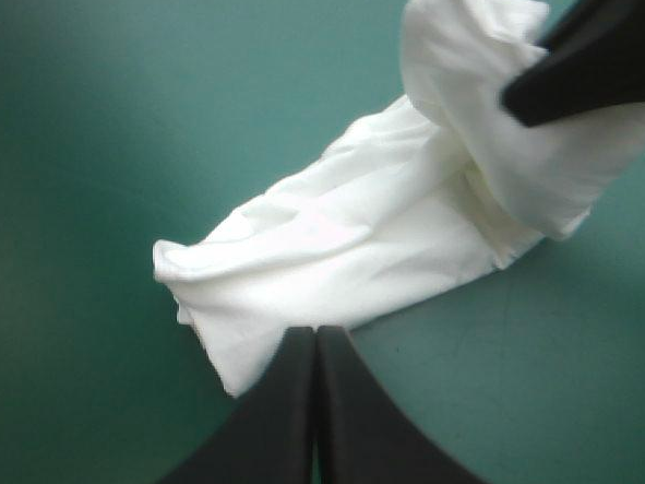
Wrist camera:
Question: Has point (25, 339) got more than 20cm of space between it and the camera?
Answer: yes

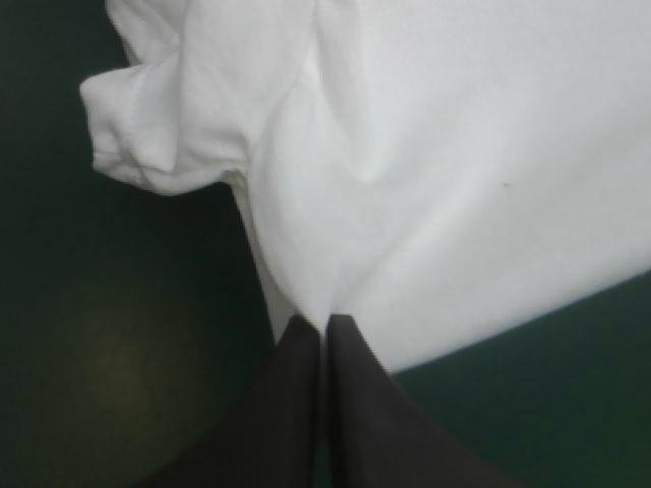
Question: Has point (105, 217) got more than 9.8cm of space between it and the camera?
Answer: yes

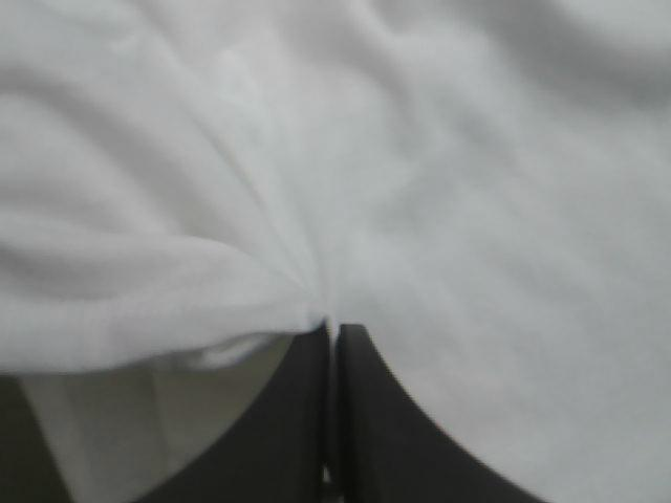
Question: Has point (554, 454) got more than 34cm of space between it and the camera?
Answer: no

